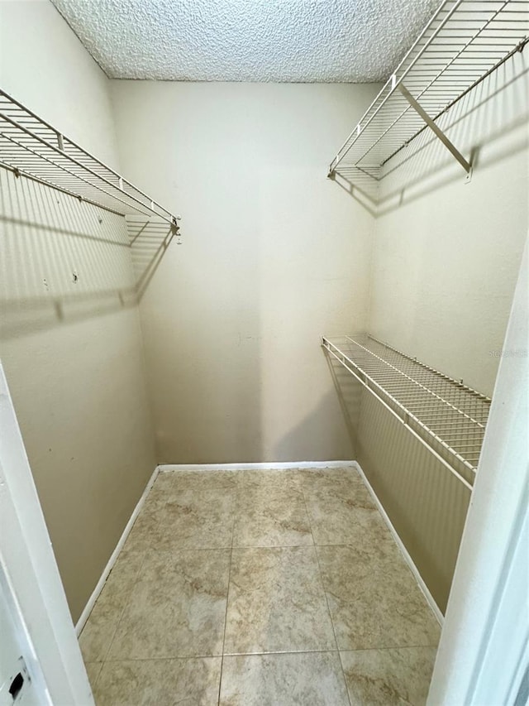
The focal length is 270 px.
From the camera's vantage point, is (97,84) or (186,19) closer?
(186,19)

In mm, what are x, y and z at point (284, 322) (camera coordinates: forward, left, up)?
(1687, -125, 189)

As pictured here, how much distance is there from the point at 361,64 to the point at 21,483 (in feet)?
6.40

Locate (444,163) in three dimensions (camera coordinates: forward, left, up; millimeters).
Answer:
(1013, -667, 702)

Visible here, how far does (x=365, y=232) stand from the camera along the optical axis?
159cm

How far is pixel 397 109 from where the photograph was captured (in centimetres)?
126

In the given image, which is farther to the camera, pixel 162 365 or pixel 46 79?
pixel 162 365

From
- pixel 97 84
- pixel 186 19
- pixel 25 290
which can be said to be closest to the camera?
pixel 25 290

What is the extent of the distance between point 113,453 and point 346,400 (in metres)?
1.39

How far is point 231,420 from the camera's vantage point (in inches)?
72.3

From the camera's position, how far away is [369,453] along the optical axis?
171cm

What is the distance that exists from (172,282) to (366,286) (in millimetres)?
1163

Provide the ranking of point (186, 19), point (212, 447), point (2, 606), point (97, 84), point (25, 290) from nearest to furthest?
1. point (2, 606)
2. point (25, 290)
3. point (186, 19)
4. point (97, 84)
5. point (212, 447)

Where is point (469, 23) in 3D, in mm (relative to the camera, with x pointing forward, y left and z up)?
(917, -690, 1105)

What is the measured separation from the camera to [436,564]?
1.08 meters

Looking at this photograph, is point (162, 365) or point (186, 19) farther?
point (162, 365)

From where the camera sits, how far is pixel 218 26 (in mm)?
1063

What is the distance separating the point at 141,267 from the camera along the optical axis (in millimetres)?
1582

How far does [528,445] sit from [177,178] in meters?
1.74

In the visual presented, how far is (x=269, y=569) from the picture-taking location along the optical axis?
125 cm

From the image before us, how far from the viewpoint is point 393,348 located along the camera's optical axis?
56.2 inches

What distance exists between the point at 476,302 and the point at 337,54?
4.14 feet

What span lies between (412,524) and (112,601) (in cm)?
134
